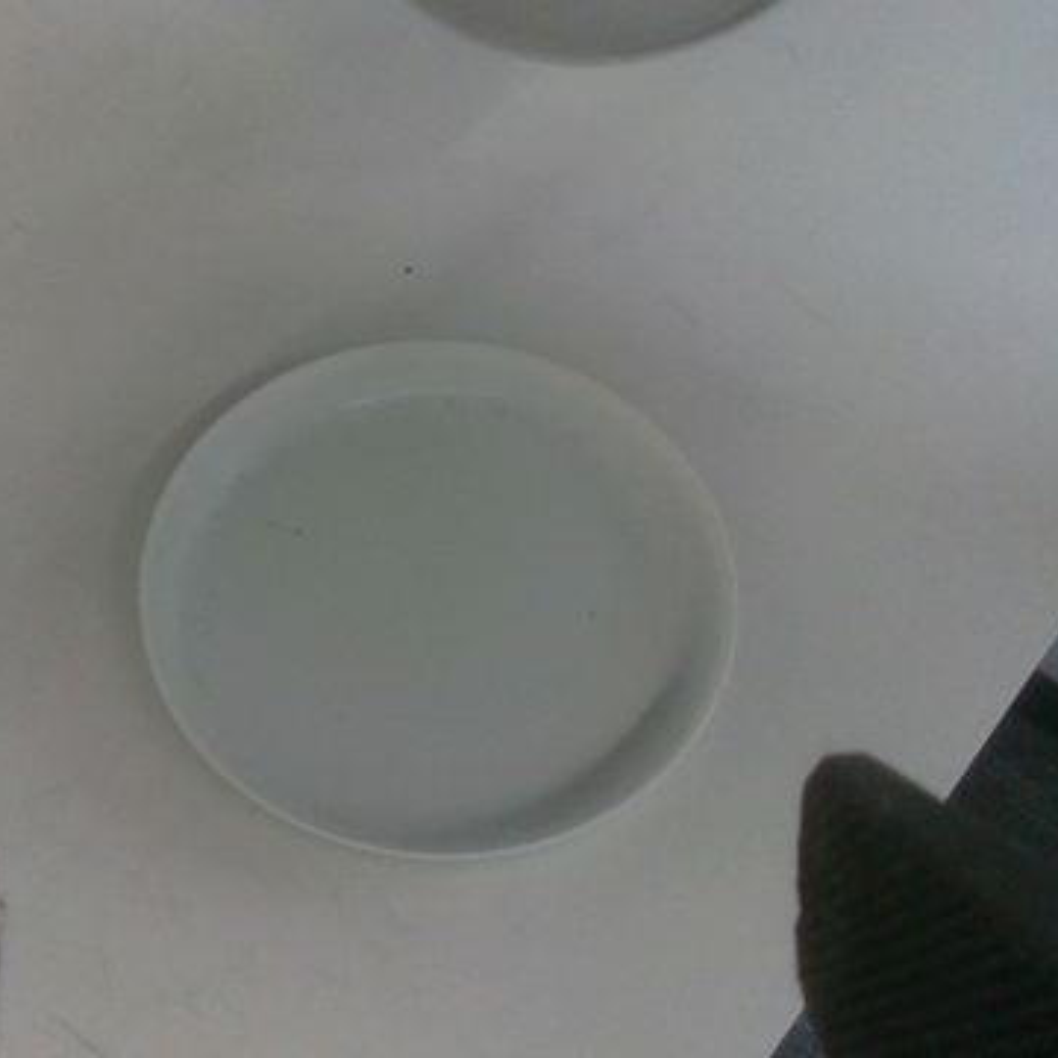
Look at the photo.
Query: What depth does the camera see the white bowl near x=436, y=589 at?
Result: around 44.3 centimetres
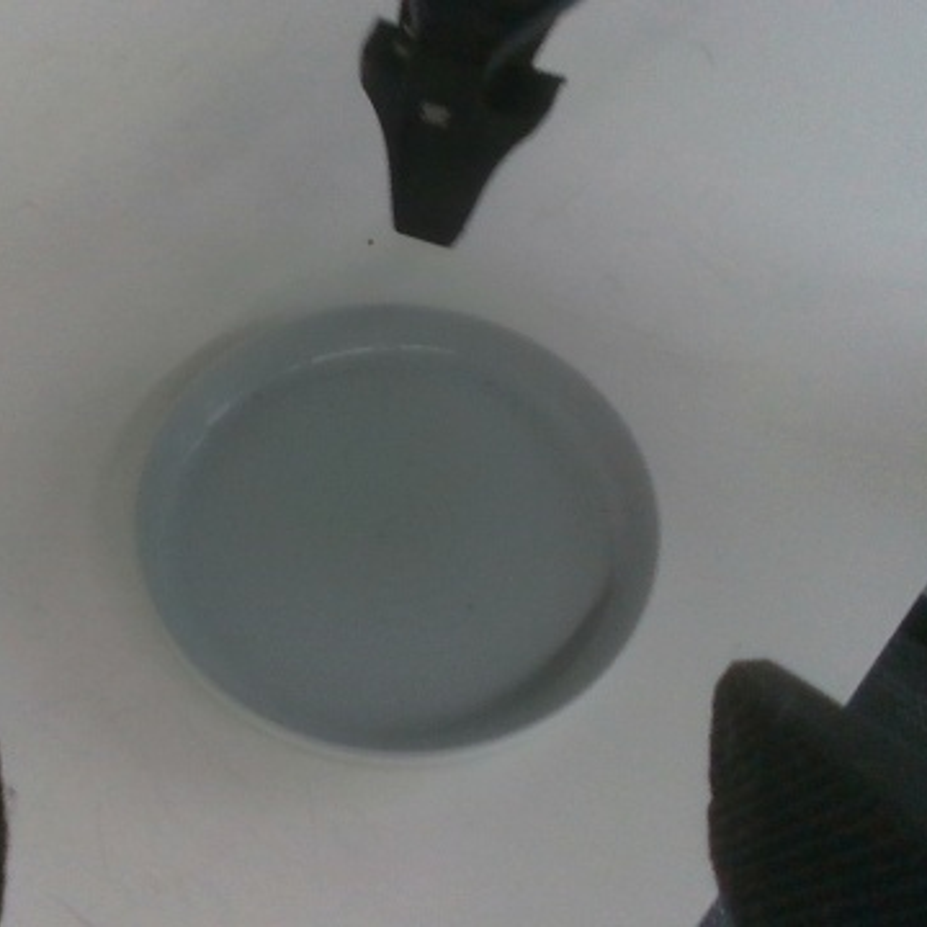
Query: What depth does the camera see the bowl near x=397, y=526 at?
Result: around 43.9 centimetres
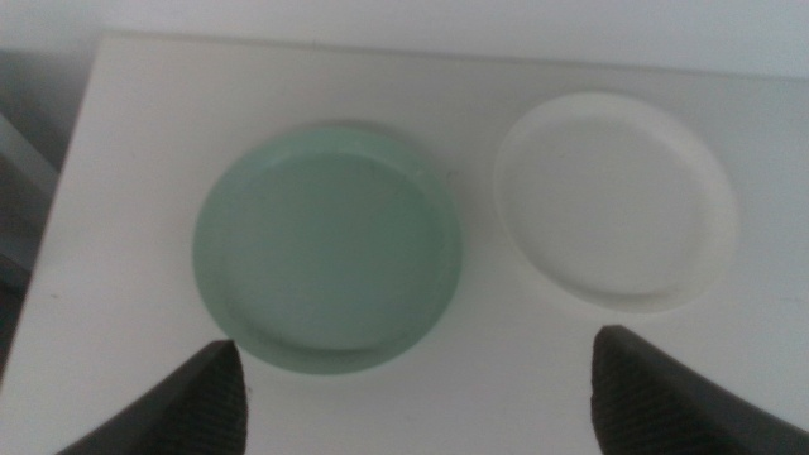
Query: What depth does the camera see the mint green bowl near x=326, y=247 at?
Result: around 42.4 centimetres
